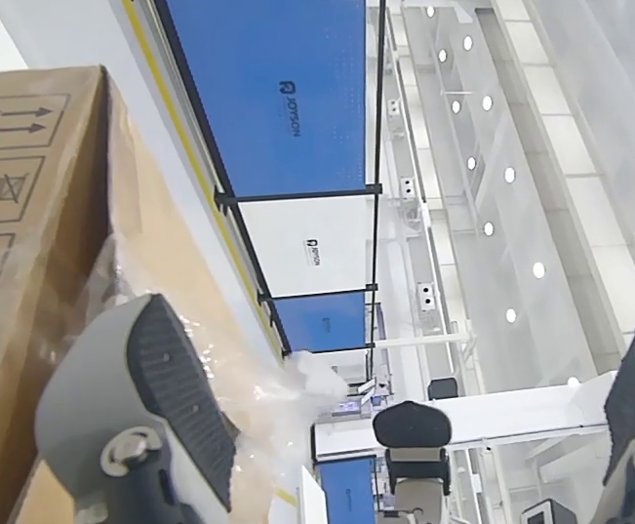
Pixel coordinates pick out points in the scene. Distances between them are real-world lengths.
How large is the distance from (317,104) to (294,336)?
3.236 m

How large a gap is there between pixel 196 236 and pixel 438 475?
2.863m

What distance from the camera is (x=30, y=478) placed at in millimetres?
144

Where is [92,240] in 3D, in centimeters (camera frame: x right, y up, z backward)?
(-8.9, 0.8, -20.3)

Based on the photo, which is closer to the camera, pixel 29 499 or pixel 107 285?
pixel 29 499

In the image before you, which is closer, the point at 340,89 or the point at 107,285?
the point at 107,285

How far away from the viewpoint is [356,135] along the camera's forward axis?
313.1cm

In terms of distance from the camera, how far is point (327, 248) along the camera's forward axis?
13.652 feet

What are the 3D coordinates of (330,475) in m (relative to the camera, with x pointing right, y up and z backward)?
(0.172, -3.502, -7.428)

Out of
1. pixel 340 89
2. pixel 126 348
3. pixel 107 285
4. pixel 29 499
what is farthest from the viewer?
pixel 340 89

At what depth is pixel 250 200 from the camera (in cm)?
361.6

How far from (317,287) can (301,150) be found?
5.720 ft

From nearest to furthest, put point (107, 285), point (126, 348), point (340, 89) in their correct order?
point (126, 348) < point (107, 285) < point (340, 89)

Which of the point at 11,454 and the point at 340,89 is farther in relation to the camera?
the point at 340,89

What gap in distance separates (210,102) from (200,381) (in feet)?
9.925

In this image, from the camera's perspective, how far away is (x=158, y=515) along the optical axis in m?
0.072

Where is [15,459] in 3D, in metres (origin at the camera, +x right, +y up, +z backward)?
(-0.089, -0.058, -0.145)

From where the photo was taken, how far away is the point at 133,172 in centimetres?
23.7

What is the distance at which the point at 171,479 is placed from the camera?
7.9 cm

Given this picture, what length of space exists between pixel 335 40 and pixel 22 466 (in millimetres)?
2743

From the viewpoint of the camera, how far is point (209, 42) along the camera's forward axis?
2.613m

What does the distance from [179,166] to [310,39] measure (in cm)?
100.8

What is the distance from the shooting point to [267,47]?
2.629 metres
